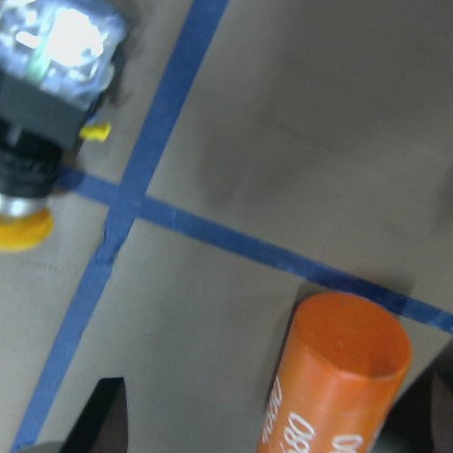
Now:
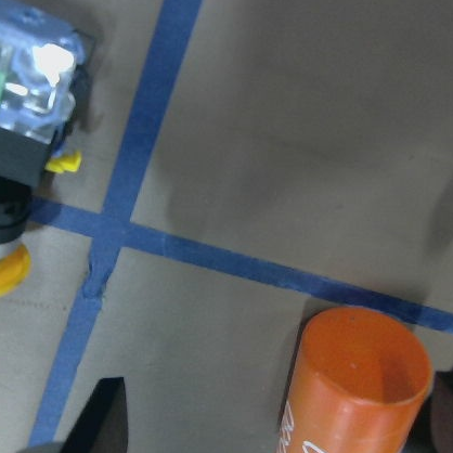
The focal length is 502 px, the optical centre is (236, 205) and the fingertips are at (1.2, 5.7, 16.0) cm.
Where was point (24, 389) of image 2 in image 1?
[30, 351]
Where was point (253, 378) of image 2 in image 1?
[245, 356]
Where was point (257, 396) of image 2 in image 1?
[248, 374]
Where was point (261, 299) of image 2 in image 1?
[259, 279]
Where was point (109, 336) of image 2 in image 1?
[116, 304]
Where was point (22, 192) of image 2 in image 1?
[55, 154]
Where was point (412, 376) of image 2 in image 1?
[394, 358]
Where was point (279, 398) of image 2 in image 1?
[268, 378]
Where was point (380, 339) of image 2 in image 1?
[367, 324]
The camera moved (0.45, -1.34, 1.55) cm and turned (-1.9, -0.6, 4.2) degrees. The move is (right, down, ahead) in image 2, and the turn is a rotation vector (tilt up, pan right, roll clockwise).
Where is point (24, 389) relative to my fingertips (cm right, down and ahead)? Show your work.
Match in image 1: (30, 351)
Lens distortion: small
With the camera's turn undone = (30, 351) rotated by (1.9, 0.6, -4.2) degrees = (48, 347)
Disparity in y = 347 − 389 = -42 px
Pixels from centre = 347 − 205 = 142 px
Depth = (focal length × move down − pixels from centre × move ahead) / disparity = (502 × (-1.34) − 142 × 1.55) / (-42) = (-672.68 − 220.1) / (-42) = -892.78 / (-42) = 21.3 cm
Right of the camera = (x − centre x) × depth / focal length = (24 − 236) × 21.3 / 502 = -9.0 cm
Down from the camera = (y − centre y) × depth / focal length = (389 − 205) × 21.3 / 502 = 7.8 cm
Offset = (right, down, depth) − fingertips = (-9.0, 7.8, 21.3) − (1.2, 5.7, 16.0) = (-10.2, 2.1, 5.3) cm
Would the fingertips close on that exact spot? no
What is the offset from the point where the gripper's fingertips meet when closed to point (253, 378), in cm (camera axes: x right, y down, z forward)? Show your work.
Match in image 1: (245, 356)
Lens distortion: small
With the camera's turn undone = (245, 356) rotated by (1.9, 0.6, -4.2) degrees = (260, 337)
Disparity in y = 337 − 378 = -41 px
Pixels from centre = 337 − 205 = 132 px
Depth = (focal length × move down − pixels from centre × move ahead) / disparity = (502 × (-1.34) − 132 × 1.55) / (-41) = (-672.68 − 204.6) / (-41) = -877.28 / (-41) = 21.4 cm
Right of the camera = (x − centre x) × depth / focal length = (253 − 236) × 21.4 / 502 = 0.7 cm
Down from the camera = (y − centre y) × depth / focal length = (378 − 205) × 21.4 / 502 = 7.4 cm
Offset = (right, down, depth) − fingertips = (0.7, 7.4, 21.4) − (1.2, 5.7, 16.0) = (-0.5, 1.7, 5.4) cm
Would the fingertips close on that exact spot? no
